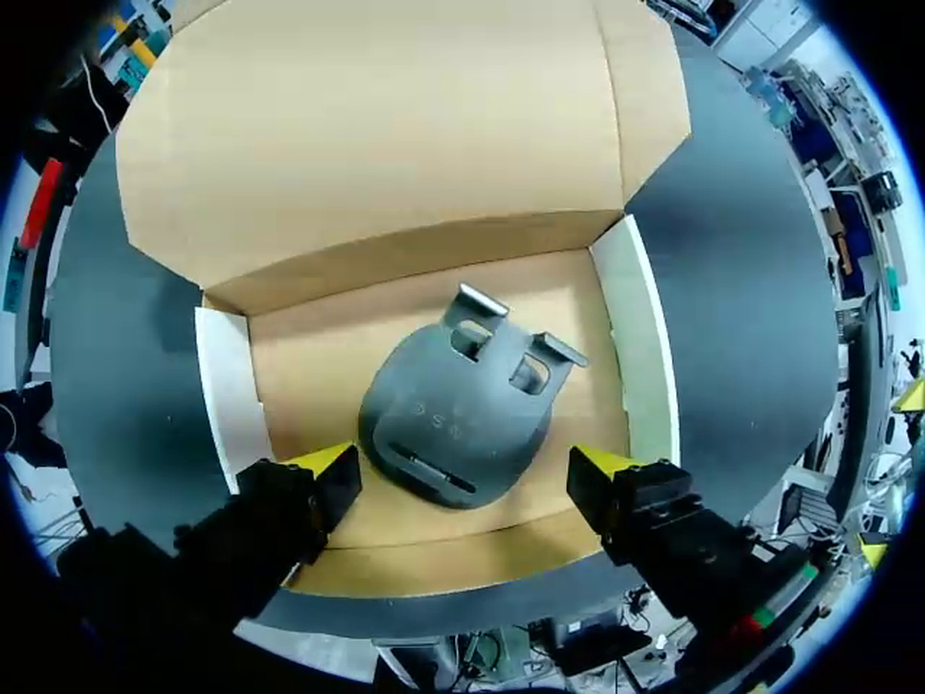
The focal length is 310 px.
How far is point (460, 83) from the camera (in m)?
0.076
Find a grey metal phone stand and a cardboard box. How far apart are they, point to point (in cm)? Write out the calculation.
Grey metal phone stand: pixel (457, 404), depth ≈ 11.8 cm
Cardboard box: pixel (351, 162), depth ≈ 8.5 cm
Gap across the image ≈ 9.1 cm
Depth gap = 11.8 − 8.5 = 3.3 cm
Total distance = √(gap across the image² + depth gap²) = √(9.1² + 3.3²) = 9.7 cm
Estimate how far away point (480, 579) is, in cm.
10.0
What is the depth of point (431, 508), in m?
0.132
